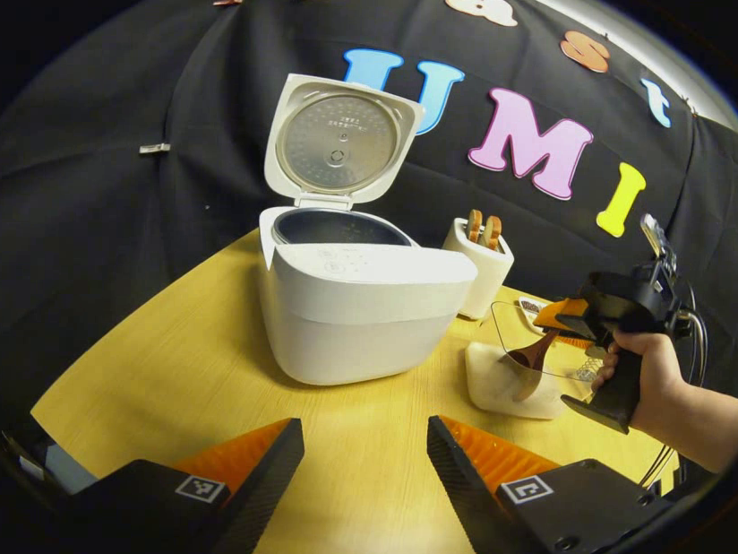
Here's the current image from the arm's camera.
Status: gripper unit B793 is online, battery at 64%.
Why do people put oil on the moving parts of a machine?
Oil reduces friction, so the parts move smoothly and wear out more slowly.

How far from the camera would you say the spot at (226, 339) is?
362 mm

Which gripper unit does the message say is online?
The unit that is online is B793.

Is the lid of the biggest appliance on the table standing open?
Yes, its lid is raised.

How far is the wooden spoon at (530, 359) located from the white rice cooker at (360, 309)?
299 mm

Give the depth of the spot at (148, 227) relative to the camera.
673 mm

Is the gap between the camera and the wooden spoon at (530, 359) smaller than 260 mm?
Nope

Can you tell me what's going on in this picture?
Kitchen items including a rice cooker sit on a yellowish table in front of a dark curtain with big cut-out letters, while a hand at the right holds a black gripper.

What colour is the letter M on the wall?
The letter M is a pinkish purple.

